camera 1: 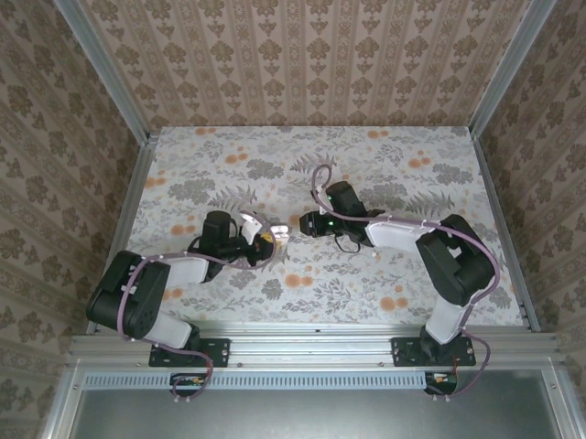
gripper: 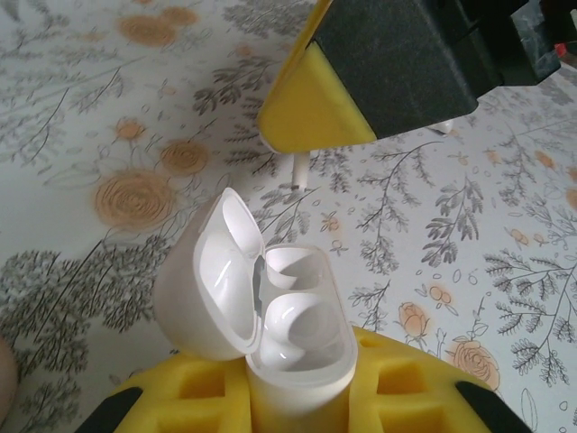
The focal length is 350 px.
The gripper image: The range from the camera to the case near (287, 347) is 3 in.
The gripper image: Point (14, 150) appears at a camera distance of 7 in.
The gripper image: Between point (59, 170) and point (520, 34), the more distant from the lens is point (59, 170).
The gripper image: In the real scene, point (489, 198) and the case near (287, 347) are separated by 10 in, point to point.
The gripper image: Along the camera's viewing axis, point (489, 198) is 11 in out.
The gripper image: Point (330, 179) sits 9 in from the camera.
